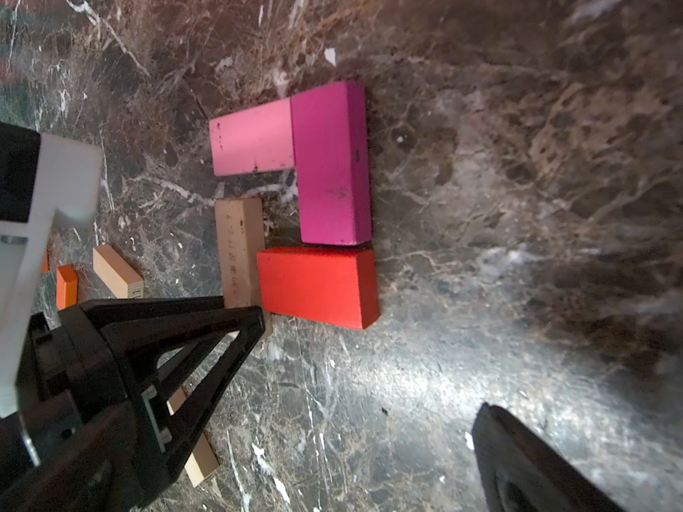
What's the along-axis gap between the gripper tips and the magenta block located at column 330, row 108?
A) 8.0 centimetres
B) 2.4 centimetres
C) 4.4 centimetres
A)

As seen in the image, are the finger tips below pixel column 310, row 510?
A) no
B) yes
A)

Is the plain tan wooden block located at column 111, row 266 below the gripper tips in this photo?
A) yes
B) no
B)

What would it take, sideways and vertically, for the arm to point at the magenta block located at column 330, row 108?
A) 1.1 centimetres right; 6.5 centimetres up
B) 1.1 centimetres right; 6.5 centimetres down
A)

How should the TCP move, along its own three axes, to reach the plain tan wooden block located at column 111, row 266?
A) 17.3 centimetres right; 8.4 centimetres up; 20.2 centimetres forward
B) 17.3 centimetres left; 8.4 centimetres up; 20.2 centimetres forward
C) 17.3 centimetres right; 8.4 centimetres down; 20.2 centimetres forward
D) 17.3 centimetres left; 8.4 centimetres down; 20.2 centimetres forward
D)

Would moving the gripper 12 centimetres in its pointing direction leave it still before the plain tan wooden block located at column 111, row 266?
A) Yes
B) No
A)

